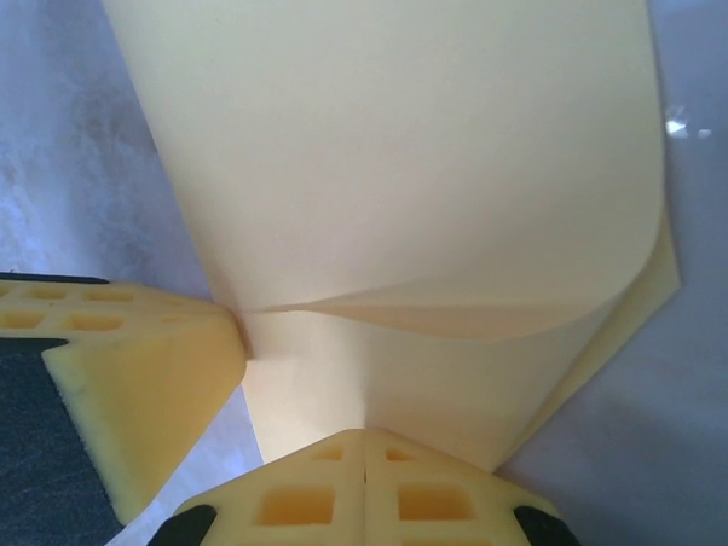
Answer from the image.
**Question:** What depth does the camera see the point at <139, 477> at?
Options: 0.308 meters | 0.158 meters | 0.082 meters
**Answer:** 0.082 meters

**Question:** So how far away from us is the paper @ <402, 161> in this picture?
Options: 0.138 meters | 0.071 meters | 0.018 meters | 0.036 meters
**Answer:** 0.071 meters

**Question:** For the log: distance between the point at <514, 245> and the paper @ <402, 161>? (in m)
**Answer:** 0.021 meters

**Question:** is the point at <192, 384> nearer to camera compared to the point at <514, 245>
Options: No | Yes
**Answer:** No

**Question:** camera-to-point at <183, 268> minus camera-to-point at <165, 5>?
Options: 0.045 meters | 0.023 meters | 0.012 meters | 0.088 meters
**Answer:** 0.023 meters

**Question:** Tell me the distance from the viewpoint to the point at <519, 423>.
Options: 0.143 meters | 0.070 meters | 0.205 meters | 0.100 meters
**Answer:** 0.070 meters

